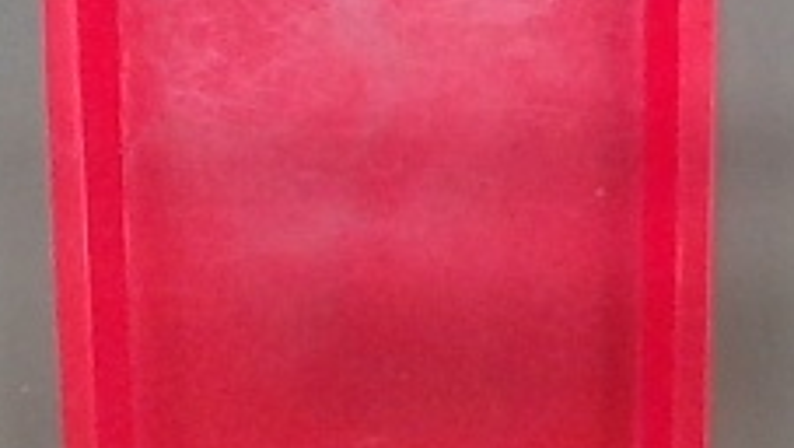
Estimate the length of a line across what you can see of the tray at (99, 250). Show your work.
Physical span: about 26.7 cm
Edge pixels: (54, 224), (711, 224)
Span in the image = 711 - 54 = 657 px
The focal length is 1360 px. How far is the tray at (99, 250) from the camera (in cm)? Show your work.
Distance from the camera = focal length * physical span / span in the image = 1360 * 26.7 / 657 = 55.3 cm
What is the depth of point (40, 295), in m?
0.580
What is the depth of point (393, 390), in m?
0.584
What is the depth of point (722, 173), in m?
0.570
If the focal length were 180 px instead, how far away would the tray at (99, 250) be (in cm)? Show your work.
Distance from the camera = focal length * physical span / span in the image = 180 * 26.7 / 657 = 7.3 cm
